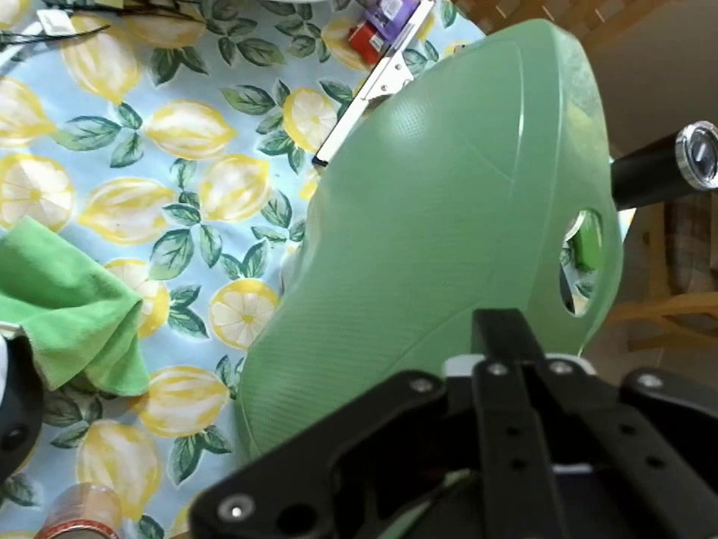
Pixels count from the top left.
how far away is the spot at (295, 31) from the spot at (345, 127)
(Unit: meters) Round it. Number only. 0.13
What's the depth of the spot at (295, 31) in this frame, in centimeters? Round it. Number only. 65
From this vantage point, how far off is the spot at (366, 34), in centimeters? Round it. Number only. 68
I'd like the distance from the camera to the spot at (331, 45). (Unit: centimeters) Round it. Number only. 67
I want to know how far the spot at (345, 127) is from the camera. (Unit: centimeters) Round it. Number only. 65
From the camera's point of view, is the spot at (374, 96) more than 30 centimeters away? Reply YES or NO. YES.
